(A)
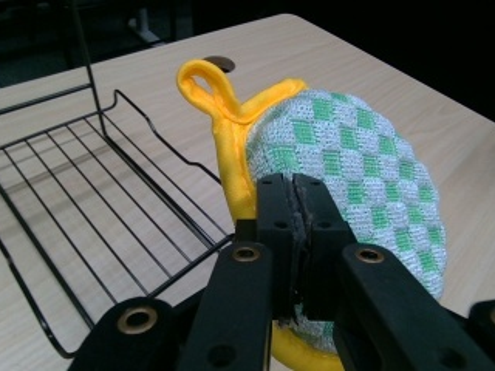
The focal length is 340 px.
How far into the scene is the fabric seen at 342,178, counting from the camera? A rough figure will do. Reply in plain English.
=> The distance from the camera to the fabric seen at 342,178 is 5 in.
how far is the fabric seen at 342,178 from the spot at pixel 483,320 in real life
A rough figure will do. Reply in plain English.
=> Taking depth into account, the spot at pixel 483,320 and the fabric seen at 342,178 are 3 in apart.
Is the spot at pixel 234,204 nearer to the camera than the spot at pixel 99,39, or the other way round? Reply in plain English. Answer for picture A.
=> In the depth comparison of the spot at pixel 99,39 and the spot at pixel 234,204, the closer one is the spot at pixel 234,204.
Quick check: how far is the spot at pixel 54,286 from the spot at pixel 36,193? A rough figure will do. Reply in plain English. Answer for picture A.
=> The straight-line distance between the spot at pixel 54,286 and the spot at pixel 36,193 is 4 in.
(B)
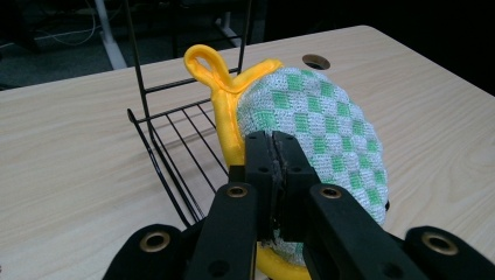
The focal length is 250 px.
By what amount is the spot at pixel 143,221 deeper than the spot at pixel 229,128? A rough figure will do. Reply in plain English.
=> In this image, the spot at pixel 143,221 is behind the spot at pixel 229,128 by roughly 4 in.
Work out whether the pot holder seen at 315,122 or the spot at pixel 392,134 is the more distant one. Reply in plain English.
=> Of the pot holder seen at 315,122 and the spot at pixel 392,134, the more remote from the camera is the spot at pixel 392,134.
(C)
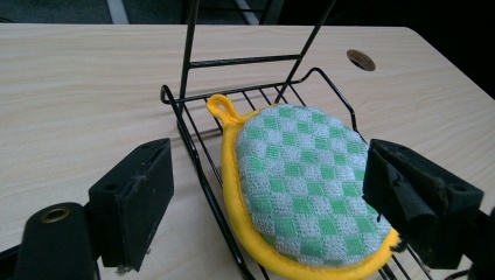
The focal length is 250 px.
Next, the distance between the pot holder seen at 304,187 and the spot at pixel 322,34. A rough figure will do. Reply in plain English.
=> A string stretched from the pot holder seen at 304,187 to the spot at pixel 322,34 would measure 13 in.
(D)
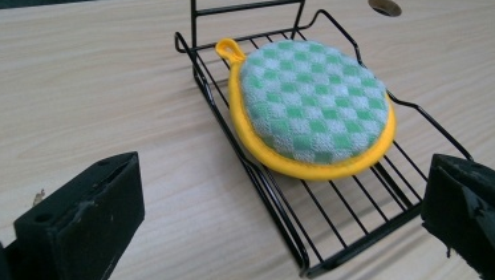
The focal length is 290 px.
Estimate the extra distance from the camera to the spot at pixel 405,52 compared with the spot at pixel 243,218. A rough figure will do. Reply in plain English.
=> The spot at pixel 405,52 sits deeper in the scene than the spot at pixel 243,218, by 6 in.
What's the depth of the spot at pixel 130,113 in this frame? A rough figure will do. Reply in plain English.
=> The spot at pixel 130,113 appears at a camera distance of 10 in.
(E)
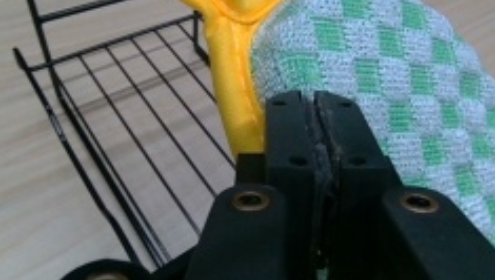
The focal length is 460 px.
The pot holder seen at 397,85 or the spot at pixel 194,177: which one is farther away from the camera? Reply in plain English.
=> Between the spot at pixel 194,177 and the pot holder seen at 397,85, the one that lies farther from the camera is the spot at pixel 194,177.
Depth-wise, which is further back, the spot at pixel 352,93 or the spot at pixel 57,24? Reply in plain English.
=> Of the spot at pixel 352,93 and the spot at pixel 57,24, the camera is farther from the spot at pixel 57,24.
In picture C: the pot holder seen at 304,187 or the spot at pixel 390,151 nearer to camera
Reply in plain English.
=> Comparing how far the pot holder seen at 304,187 and the spot at pixel 390,151 are from the camera, the nearer is the spot at pixel 390,151.
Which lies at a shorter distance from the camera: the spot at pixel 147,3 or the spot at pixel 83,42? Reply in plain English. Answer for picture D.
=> Between the spot at pixel 83,42 and the spot at pixel 147,3, the nearer to the camera turns out to be the spot at pixel 83,42.
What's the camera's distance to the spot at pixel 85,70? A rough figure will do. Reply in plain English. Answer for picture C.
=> The camera is separated from the spot at pixel 85,70 by 9 in.
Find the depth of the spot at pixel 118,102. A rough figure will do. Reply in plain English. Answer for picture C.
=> The spot at pixel 118,102 appears at a camera distance of 9 in.
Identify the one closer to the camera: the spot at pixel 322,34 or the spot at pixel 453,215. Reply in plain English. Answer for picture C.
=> For the spot at pixel 322,34 versus the spot at pixel 453,215, closer to the camera is the spot at pixel 453,215.
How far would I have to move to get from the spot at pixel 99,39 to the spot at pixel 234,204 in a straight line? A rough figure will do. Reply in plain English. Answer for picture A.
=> Taking depth into account, the spot at pixel 99,39 and the spot at pixel 234,204 are 77 in apart.
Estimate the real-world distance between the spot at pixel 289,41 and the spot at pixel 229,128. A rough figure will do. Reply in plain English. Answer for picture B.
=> The distance from the spot at pixel 289,41 to the spot at pixel 229,128 is 16 in.
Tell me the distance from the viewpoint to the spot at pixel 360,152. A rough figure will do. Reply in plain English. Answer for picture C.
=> The spot at pixel 360,152 lies at roughly 7 in from the camera.
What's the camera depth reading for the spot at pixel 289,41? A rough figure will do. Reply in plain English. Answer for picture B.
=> The camera sees the spot at pixel 289,41 at a depth of 19 in.
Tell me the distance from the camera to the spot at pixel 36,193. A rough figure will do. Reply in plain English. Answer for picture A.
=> The distance from the camera to the spot at pixel 36,193 is 12 in.
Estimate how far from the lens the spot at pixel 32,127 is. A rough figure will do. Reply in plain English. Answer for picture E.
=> Looking through the camera, the spot at pixel 32,127 is about 12 in away.
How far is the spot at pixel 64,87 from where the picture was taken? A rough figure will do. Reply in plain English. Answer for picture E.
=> The distance between the camera and the spot at pixel 64,87 comes out to 12 in.
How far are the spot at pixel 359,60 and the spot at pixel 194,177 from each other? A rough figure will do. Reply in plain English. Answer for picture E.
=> From the spot at pixel 359,60 to the spot at pixel 194,177 it is 7 in.
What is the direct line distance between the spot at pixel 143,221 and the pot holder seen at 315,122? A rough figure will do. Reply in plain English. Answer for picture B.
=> Between the spot at pixel 143,221 and the pot holder seen at 315,122, the distance is 7 in.
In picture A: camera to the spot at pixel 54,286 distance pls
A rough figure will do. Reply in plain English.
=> The spot at pixel 54,286 sits 10 in from the camera.
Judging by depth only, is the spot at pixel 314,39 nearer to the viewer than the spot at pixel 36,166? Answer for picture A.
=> nope
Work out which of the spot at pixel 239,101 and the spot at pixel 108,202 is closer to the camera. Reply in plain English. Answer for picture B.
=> Out of the spot at pixel 239,101 and the spot at pixel 108,202, closest to the camera is the spot at pixel 239,101.
